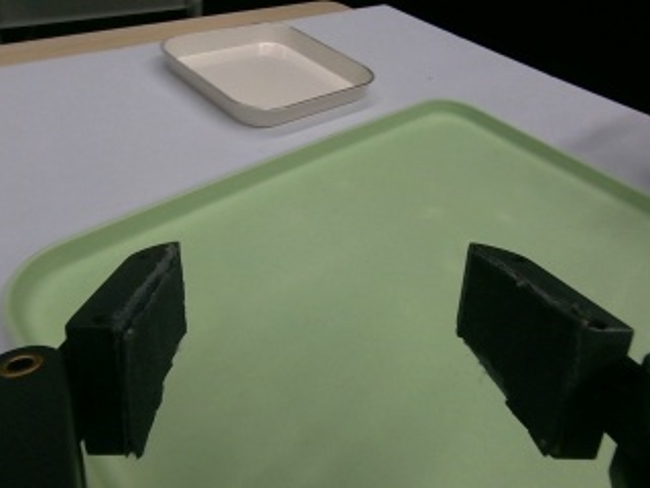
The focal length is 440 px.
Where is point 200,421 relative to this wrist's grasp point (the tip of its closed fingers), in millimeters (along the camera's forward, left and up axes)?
(53, 48, -62)

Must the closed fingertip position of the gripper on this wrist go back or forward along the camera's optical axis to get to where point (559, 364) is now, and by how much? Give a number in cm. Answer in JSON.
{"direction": "back", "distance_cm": 3.9}

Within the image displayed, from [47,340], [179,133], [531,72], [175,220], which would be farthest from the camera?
[531,72]

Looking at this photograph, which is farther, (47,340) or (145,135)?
(145,135)

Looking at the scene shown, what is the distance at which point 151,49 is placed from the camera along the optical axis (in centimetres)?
40.6

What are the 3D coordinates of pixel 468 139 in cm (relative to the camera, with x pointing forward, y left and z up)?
(37.7, -11.8, 8.7)

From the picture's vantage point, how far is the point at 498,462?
181 mm

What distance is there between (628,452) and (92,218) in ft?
0.813

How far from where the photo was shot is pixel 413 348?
0.213m

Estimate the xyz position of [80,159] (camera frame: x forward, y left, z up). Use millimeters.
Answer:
(273, 159, 55)

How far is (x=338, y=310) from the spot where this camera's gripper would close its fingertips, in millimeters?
110

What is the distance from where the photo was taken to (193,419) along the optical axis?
16.8 cm

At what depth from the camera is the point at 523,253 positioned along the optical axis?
0.920 ft

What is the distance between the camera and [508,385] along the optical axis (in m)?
0.087

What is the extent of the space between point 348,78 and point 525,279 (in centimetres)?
37.9

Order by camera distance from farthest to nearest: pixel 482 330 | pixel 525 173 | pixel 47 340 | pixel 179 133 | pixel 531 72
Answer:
pixel 531 72, pixel 525 173, pixel 179 133, pixel 47 340, pixel 482 330

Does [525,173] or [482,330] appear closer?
[482,330]

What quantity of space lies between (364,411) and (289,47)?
394 mm

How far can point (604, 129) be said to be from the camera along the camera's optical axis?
1.465 feet

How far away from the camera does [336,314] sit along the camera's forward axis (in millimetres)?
219

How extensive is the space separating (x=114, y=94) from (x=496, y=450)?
1.139 feet

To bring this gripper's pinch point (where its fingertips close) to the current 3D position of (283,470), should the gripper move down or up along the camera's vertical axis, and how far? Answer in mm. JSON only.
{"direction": "down", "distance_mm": 76}

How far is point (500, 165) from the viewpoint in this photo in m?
0.355

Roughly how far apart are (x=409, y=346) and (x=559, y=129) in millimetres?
321

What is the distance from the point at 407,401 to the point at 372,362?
0.022 metres

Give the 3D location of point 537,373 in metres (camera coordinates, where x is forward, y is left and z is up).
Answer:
(0.080, -0.037, -0.022)
